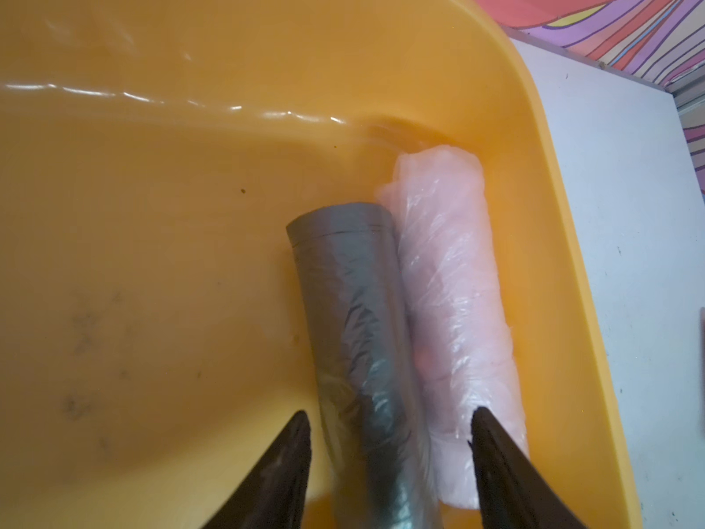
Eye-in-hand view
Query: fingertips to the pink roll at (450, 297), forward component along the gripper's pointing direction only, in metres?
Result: About 0.045 m.
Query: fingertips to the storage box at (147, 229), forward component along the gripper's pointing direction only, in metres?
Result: About 0.049 m.
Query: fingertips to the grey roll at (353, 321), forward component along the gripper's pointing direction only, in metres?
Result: About 0.026 m.
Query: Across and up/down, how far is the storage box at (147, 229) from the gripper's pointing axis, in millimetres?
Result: Left: 97 mm, then up: 45 mm.
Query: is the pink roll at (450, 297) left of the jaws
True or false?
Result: False.
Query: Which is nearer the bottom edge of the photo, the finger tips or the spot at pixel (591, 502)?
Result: The spot at pixel (591, 502).
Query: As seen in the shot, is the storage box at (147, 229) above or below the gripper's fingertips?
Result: Above.
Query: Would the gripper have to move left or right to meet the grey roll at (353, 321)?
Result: Left.
